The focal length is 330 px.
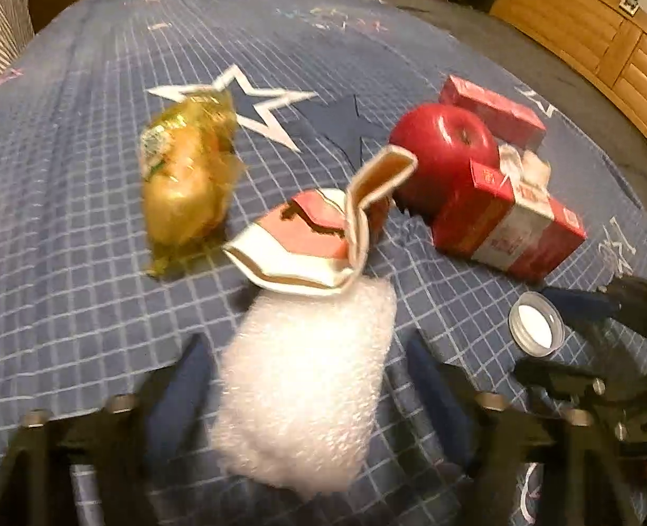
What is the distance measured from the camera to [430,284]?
0.569ft

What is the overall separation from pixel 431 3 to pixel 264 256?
130.2 cm

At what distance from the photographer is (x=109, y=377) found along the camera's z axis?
0.362 ft

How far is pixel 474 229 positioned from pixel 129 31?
1.633ft

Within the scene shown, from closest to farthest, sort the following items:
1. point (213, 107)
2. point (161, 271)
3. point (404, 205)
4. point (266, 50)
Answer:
point (161, 271) < point (213, 107) < point (404, 205) < point (266, 50)

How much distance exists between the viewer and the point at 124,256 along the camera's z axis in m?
0.14

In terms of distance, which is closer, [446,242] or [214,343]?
[214,343]

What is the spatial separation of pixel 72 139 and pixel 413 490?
1.014 ft

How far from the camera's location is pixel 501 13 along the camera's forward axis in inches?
43.34

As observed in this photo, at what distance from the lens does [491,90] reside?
406 millimetres

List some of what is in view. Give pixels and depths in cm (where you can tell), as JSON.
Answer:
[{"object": "wooden headboard", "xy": [622, 46]}, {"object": "cap", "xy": [536, 329], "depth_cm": 16.8}, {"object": "yellow food wrapper", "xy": [186, 173], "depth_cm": 13.5}, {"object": "crushed paper cup", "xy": [305, 236], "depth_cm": 12.7}, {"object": "blue checked bedsheet", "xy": [41, 226], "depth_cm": 13.9}]

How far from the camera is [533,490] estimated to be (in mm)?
112

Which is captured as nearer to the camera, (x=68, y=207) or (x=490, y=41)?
(x=68, y=207)

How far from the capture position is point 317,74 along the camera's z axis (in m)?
0.29

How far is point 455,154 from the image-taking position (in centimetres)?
17.5

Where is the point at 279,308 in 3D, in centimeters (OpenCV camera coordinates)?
(-1.6, 1.7, 11.6)

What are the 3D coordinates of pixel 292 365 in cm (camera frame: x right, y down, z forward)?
(-1.0, 3.4, 10.4)

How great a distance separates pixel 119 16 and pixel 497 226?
2.131ft
